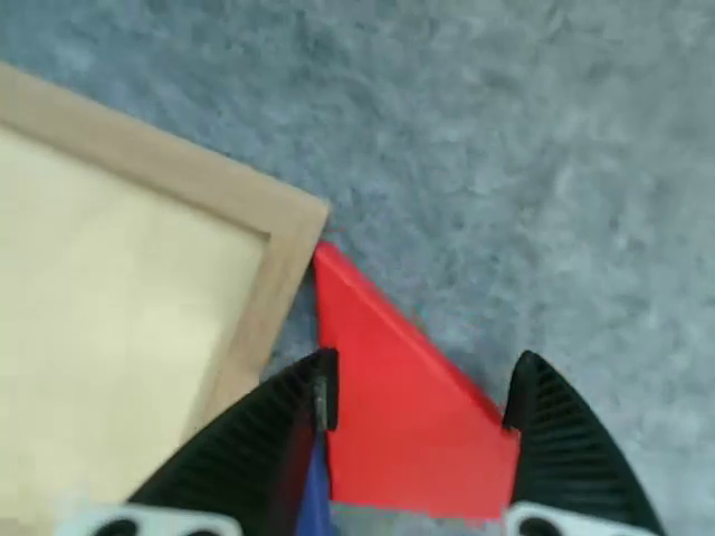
Could you estimate how far the purple triangle at (316, 496) is from the camera? Answer: 12.4 centimetres
What's the camera's distance to the red triangle at (402, 430)? Answer: 11.9 centimetres
Find the distance between the spot at pixel (413, 493) and the camera. Answer: 12.3 centimetres
